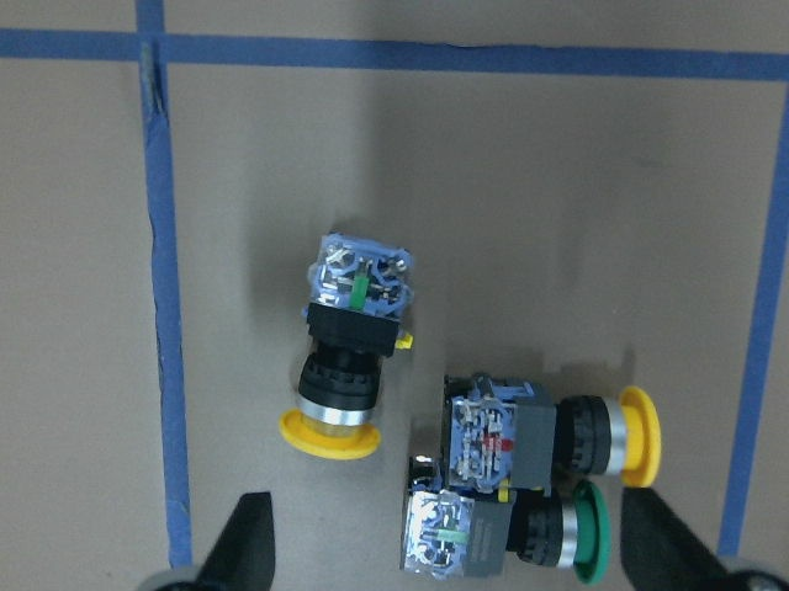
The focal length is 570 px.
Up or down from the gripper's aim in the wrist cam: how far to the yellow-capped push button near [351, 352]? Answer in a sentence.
Seen from the wrist camera, the yellow-capped push button near [351, 352] sits off the gripper axis vertically, at 33 mm up.
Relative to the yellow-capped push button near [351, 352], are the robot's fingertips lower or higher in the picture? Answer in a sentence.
The robot's fingertips are lower in the picture.
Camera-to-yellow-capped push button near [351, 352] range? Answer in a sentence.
Measured from the camera, the yellow-capped push button near [351, 352] is 204 mm away.
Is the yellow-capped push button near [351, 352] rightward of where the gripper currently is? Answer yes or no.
no
